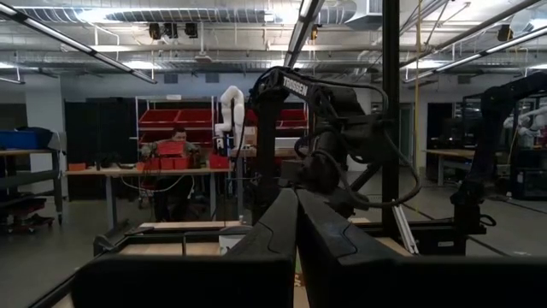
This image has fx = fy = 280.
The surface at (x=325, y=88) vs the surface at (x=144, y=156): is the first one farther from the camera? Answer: nope
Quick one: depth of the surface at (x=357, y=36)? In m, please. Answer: 3.99
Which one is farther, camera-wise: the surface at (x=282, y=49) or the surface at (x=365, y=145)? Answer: surface at (x=282, y=49)
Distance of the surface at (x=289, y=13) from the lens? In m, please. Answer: 3.22
